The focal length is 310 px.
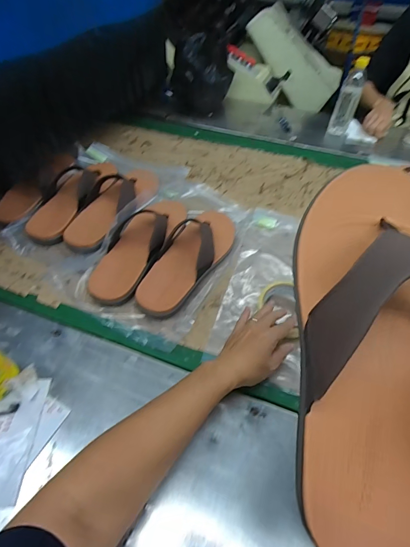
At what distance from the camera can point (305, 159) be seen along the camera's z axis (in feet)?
2.964

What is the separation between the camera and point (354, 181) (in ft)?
0.875

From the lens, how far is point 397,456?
8.72 inches

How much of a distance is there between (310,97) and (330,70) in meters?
0.267

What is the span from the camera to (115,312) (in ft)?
1.746

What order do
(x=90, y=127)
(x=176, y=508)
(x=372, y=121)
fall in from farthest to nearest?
1. (x=372, y=121)
2. (x=90, y=127)
3. (x=176, y=508)

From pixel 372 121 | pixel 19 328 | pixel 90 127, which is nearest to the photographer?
pixel 19 328

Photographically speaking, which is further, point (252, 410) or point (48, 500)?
point (252, 410)

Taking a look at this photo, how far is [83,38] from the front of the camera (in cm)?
66.2

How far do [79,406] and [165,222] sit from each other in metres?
0.343

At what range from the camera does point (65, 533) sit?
0.245m

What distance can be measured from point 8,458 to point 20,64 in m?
0.647

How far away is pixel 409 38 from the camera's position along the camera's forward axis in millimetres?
1125

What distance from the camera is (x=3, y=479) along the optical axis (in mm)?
376

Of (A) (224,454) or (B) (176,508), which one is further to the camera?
(A) (224,454)

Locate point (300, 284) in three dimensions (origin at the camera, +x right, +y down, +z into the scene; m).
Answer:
(0.076, 0.008, 0.252)

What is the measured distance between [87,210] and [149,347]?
13.94 inches

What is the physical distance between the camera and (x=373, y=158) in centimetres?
91.5

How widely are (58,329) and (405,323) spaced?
1.577ft

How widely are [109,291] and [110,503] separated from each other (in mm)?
329

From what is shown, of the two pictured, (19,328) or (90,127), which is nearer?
(19,328)

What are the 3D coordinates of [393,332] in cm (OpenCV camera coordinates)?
(14.0, 4.3, 23.7)

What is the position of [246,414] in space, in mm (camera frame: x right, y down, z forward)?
(57, 195, 440)
